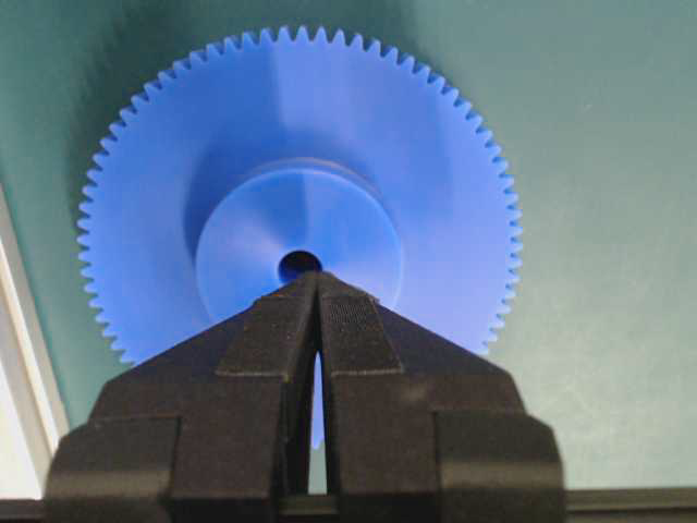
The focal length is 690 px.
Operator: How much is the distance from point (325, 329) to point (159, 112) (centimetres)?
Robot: Around 9.9 centimetres, point to point.
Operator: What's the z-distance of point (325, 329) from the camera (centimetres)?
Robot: The camera is 12.2 centimetres from point (325, 329).
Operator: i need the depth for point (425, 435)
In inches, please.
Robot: Estimated at 3.4 inches.
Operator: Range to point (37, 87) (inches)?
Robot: Around 8.0 inches.
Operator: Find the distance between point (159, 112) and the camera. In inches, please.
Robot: Its depth is about 7.5 inches.
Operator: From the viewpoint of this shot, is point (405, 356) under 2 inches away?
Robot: no
